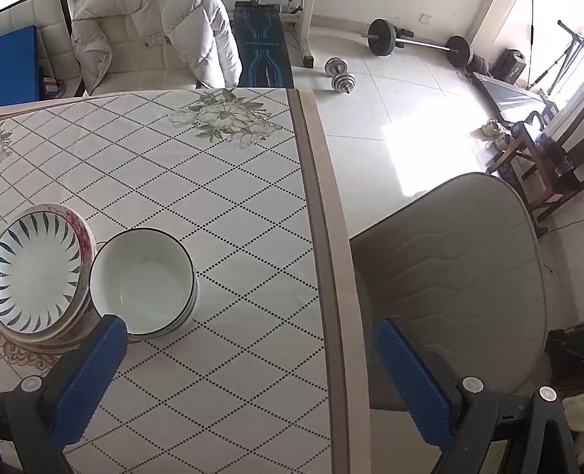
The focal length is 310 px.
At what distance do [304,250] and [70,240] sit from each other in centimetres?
32.9

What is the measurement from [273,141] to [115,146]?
0.272 m

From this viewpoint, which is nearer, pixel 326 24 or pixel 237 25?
pixel 237 25

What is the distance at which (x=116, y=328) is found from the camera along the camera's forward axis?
0.095 meters

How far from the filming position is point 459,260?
1.516 feet

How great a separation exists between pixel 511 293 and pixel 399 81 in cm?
191.4

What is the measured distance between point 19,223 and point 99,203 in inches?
5.35

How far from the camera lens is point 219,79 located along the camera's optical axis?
1.010m

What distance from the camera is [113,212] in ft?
1.320

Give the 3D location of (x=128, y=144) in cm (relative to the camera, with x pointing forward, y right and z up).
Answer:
(45.4, -27.2, 15.8)

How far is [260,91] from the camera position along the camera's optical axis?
544mm

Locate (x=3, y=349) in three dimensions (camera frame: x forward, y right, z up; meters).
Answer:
(0.283, -0.416, -0.175)

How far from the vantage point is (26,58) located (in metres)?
0.655

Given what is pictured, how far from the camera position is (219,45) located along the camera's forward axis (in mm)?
896

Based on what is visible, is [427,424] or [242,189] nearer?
[427,424]

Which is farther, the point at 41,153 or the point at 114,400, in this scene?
the point at 41,153

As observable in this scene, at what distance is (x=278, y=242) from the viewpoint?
16.84 inches

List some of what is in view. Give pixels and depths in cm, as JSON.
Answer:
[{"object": "padded chair", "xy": [448, 270], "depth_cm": 48.2}, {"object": "bowls", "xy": [142, 276], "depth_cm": 32.2}]
